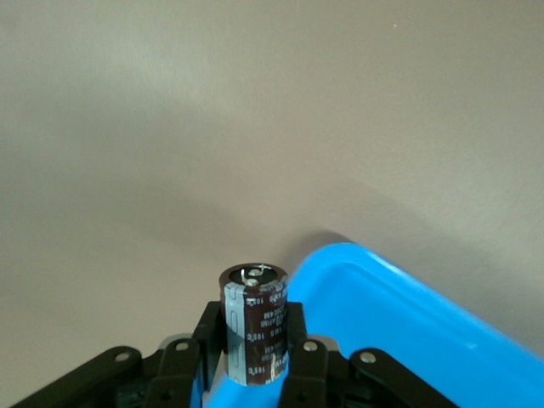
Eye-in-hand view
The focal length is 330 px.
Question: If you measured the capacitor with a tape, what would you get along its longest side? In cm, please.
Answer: approximately 5.1 centimetres

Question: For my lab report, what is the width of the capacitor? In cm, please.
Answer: approximately 2.5 centimetres

